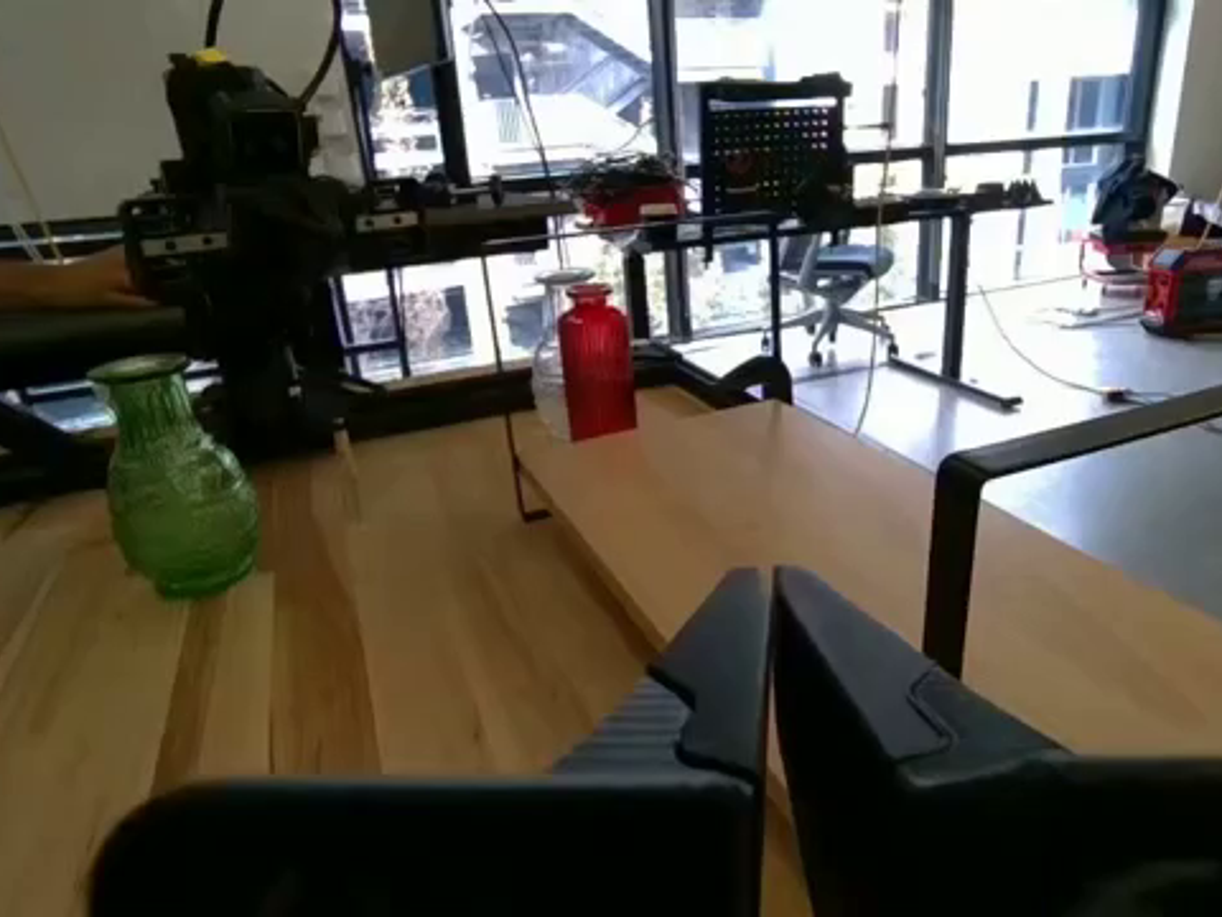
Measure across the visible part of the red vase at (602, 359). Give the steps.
Real span ≈ 4.8 cm
Endpoints: (565, 364), (630, 357)
Span in the image = √((630 - 565)² + (364 - 357)²) = 65 px
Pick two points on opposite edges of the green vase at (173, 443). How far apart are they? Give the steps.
Real span ≈ 14.0 cm
Endpoints: (160, 356), (196, 597)
Span in the image = √((196 - 160)² + (597 - 356)²) = 244 px
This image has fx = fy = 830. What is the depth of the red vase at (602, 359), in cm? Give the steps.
Depth = focal length · real span / span in the image = 830 · 4.8 / 65 = 61.3 cm
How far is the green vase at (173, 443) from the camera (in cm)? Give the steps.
Depth = focal length · real span / span in the image = 830 · 14.0 / 244 = 47.6 cm
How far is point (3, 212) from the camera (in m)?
2.586
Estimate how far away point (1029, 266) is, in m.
4.637
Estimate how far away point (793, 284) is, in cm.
383.6
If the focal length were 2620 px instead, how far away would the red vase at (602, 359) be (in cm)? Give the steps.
Depth = focal length · real span / span in the image = 2620 · 4.8 / 65 = 193.5 cm
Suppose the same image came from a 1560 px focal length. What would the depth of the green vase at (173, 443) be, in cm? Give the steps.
Depth = focal length · real span / span in the image = 1560 · 14.0 / 244 = 89.5 cm
